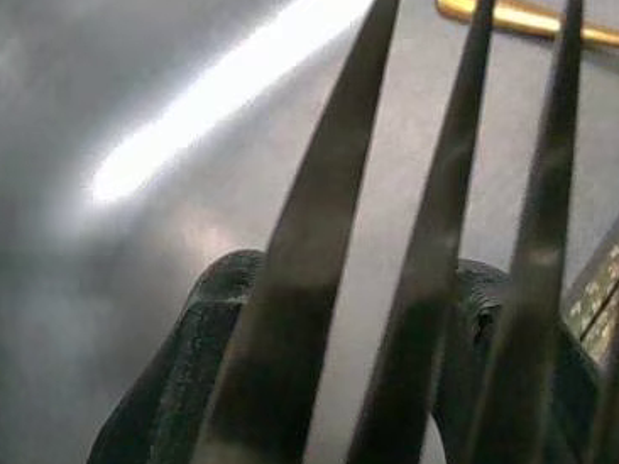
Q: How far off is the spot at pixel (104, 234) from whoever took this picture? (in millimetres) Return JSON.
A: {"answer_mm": 270}
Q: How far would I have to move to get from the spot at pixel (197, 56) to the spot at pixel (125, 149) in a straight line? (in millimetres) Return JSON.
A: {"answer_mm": 48}
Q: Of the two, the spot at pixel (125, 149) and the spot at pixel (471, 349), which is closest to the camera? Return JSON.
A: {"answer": "spot at pixel (471, 349)"}
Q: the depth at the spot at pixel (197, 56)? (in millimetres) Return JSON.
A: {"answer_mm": 273}
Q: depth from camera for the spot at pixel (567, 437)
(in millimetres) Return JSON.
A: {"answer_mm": 69}
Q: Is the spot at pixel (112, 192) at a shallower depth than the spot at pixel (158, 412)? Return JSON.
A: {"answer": false}
